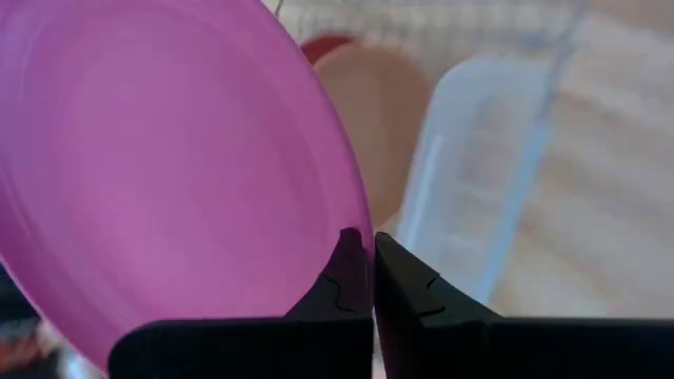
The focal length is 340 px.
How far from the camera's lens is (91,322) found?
17.3cm

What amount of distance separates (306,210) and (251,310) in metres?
0.059

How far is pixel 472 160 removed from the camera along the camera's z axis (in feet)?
0.716

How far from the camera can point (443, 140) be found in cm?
21.9

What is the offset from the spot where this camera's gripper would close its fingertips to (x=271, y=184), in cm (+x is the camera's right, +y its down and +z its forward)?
(-3.7, -2.1, 2.2)

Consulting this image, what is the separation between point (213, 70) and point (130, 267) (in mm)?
113

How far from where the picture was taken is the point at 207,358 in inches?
1.42

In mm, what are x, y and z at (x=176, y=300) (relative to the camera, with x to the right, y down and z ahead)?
(-81, 54, 167)

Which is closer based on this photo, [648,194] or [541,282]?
[648,194]

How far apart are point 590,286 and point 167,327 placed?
0.359m

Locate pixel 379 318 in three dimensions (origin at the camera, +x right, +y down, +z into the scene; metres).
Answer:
(0.010, 0.034, 0.090)

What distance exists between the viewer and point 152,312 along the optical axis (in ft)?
0.566

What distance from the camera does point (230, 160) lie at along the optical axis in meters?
0.135

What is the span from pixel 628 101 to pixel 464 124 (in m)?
0.159

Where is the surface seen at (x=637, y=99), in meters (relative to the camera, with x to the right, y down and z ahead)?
(0.229, -0.072, 0.260)

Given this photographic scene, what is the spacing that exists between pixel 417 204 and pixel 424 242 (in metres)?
0.028

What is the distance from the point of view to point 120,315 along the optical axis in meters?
0.176

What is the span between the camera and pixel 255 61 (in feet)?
0.370

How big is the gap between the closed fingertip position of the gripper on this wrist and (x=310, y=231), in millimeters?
30

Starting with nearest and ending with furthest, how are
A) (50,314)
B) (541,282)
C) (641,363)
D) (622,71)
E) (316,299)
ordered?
1. (641,363)
2. (316,299)
3. (50,314)
4. (622,71)
5. (541,282)

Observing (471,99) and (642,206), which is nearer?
(471,99)

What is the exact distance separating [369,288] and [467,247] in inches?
7.30

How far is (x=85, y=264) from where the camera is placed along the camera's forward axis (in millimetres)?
174

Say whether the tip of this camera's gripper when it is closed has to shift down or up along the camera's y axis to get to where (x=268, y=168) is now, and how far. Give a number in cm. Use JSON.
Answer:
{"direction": "up", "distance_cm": 2.7}

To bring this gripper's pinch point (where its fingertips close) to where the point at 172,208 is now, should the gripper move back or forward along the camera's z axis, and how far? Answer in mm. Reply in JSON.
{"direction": "forward", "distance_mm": 44}

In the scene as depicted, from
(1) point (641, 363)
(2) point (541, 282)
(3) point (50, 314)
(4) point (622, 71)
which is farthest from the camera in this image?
(2) point (541, 282)

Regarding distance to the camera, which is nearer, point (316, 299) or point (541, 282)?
point (316, 299)
